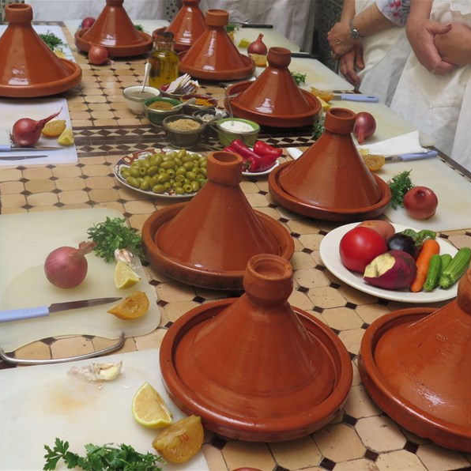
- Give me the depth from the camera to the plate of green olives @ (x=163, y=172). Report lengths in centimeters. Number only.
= 181.9
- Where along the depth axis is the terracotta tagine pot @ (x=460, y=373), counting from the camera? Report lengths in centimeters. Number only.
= 127.9
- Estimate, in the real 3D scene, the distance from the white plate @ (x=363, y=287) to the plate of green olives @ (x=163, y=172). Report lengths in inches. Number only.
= 19.1
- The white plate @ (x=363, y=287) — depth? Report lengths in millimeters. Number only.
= 1555
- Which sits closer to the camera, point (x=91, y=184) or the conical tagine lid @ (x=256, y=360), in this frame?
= conical tagine lid @ (x=256, y=360)
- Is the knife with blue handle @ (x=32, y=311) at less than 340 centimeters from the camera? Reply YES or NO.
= YES
